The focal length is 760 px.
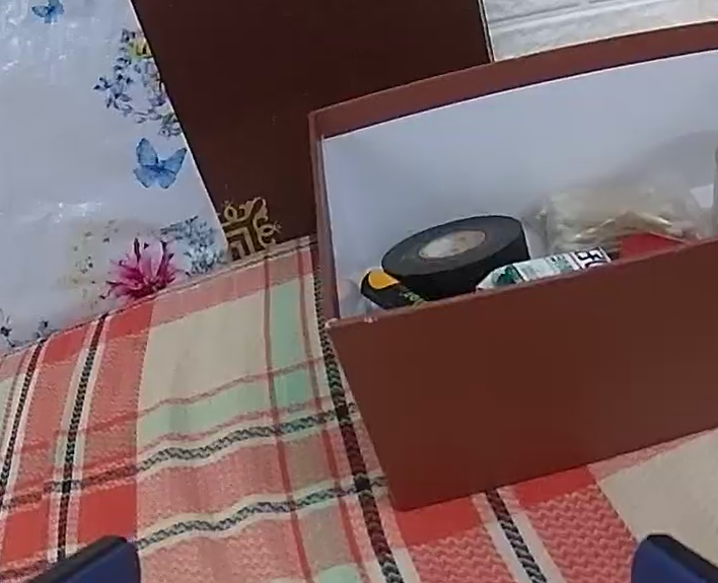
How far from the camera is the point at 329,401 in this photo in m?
0.376

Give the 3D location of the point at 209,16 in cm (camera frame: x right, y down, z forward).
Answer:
(-9.3, -17.3, 44.7)

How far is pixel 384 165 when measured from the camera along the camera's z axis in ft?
1.345

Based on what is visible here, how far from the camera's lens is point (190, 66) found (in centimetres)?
46.0

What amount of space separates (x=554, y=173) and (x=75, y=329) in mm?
332

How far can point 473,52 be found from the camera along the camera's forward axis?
1.584 ft

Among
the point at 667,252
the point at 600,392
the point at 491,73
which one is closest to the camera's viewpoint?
the point at 667,252

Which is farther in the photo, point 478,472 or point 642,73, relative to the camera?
point 642,73

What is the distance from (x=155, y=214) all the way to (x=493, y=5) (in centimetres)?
27.2

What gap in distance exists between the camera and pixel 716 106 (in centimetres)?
39.8

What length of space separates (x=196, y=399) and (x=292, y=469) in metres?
0.085

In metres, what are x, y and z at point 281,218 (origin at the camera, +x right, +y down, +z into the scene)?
(-0.053, -0.051, 0.520)

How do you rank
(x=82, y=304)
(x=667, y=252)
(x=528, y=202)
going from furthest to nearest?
(x=82, y=304)
(x=528, y=202)
(x=667, y=252)

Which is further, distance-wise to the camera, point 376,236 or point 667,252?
point 376,236

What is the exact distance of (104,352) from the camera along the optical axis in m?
0.460

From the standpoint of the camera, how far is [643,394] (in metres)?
0.278

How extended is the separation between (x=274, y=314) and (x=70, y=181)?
0.564 ft

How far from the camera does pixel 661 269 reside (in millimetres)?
237

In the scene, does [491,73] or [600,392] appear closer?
[600,392]

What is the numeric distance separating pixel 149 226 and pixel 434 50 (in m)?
0.224

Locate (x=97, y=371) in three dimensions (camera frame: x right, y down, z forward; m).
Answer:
(-0.161, 0.047, 0.446)

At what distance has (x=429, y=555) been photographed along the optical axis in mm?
285

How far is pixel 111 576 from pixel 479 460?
0.652 feet
